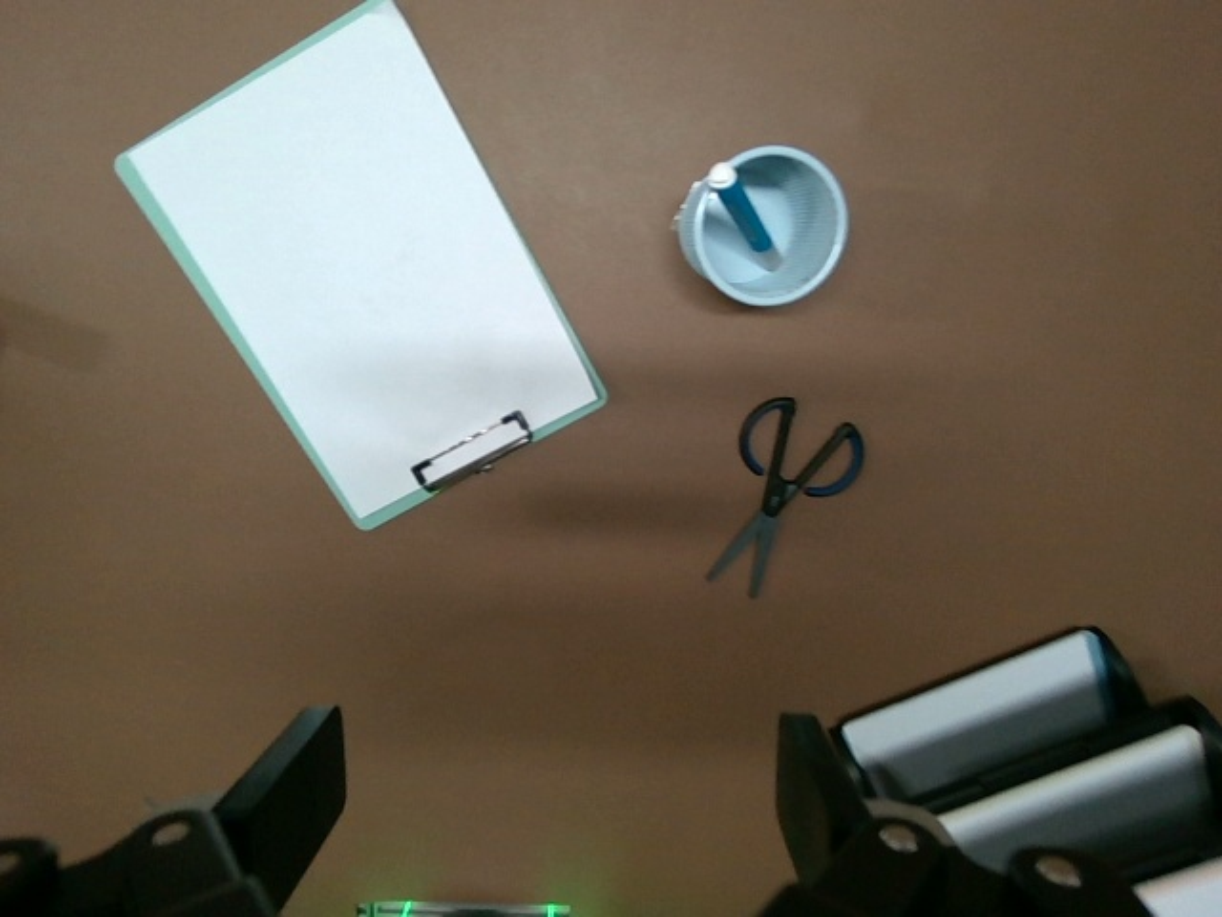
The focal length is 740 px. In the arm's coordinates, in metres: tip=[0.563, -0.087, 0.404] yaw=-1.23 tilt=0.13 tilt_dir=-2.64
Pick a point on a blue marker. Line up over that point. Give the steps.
Blue marker: pixel (739, 211)
Spot straight below the gripper: (584, 412)
Offset right in the image ≈ 0.096 m
Offset up in the image ≈ 0.136 m
Image right, in the arm's axes = (cos(yaw), sin(yaw)) = (cos(-1.23), sin(-1.23)) = (0.334, -0.942)
Image up, in the arm's axes = (-sin(yaw), cos(yaw)) = (0.942, 0.334)
Move = offset right × image right + offset up × image up = 0.096 × (0.334, -0.942) + 0.136 × (0.942, 0.334) = (0.160, -0.045) m
Target = tip + move = (0.563, -0.087) + (0.160, -0.045) = (0.723, -0.132) m
Length of the move = √(0.160² + (-0.045)²) = 0.166 m
Already lined up (within 0.02 m)? 0.166 ≥ 0.02, so no
